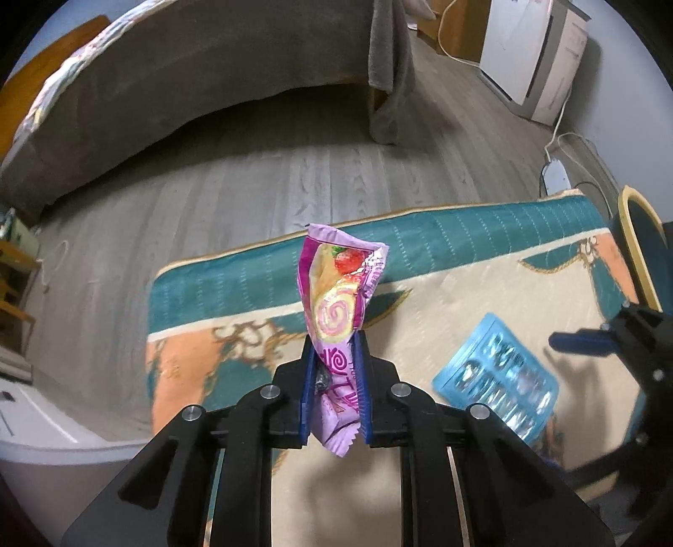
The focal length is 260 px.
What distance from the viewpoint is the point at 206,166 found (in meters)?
0.579

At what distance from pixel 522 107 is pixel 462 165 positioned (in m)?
0.532

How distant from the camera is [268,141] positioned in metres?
0.597

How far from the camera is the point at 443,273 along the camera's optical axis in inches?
6.72

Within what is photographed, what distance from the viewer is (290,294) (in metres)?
0.170

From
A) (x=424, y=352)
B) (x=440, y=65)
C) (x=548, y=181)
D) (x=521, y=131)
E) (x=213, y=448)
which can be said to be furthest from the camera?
(x=440, y=65)

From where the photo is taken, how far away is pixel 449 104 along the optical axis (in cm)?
65.8

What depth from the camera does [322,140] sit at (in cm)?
58.3

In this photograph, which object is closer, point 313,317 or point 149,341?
point 313,317

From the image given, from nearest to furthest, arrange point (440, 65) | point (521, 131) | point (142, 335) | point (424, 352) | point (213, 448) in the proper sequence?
point (213, 448) < point (424, 352) < point (142, 335) < point (521, 131) < point (440, 65)

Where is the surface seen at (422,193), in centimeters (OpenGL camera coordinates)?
(17.7, 17.4, -49.8)

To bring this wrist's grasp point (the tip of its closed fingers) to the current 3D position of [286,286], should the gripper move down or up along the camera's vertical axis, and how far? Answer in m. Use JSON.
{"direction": "up", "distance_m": 0.029}

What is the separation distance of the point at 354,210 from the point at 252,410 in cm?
45.7

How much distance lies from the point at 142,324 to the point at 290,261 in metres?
0.454

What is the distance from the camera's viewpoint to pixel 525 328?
15.5 cm

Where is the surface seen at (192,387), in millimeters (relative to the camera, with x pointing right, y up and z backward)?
(-103, -78, -151)

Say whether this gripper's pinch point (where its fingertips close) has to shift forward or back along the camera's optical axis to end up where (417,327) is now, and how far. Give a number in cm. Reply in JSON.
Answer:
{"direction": "forward", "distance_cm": 3.3}

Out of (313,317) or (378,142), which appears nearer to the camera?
(313,317)

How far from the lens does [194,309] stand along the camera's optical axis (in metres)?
0.170

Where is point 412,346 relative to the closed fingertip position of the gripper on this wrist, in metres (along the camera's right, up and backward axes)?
(0.049, -0.010, -0.030)

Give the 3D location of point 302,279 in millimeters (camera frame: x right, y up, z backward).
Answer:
(-17, -1, -125)

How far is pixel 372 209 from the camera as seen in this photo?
1.596 feet

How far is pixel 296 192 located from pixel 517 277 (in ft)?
1.481

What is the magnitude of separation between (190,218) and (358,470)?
0.576m

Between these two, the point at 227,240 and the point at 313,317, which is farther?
the point at 227,240

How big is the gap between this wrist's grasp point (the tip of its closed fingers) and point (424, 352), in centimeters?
6.5

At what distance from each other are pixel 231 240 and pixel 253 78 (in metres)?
0.377
